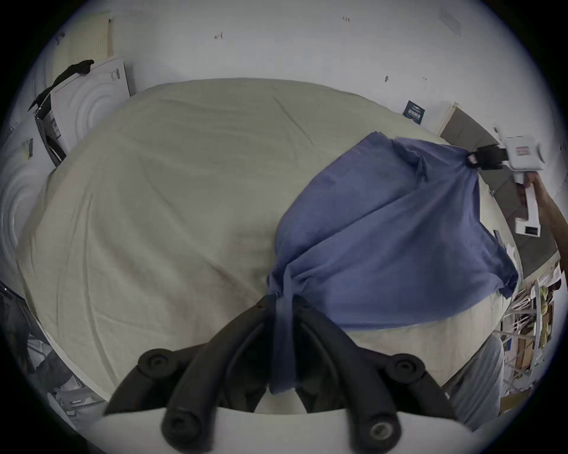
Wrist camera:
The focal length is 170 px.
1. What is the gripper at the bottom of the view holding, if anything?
A piece of blue fabric
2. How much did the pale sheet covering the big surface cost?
Can't tell from the photo
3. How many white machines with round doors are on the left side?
There are two.
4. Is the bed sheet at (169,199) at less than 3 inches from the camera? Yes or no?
no
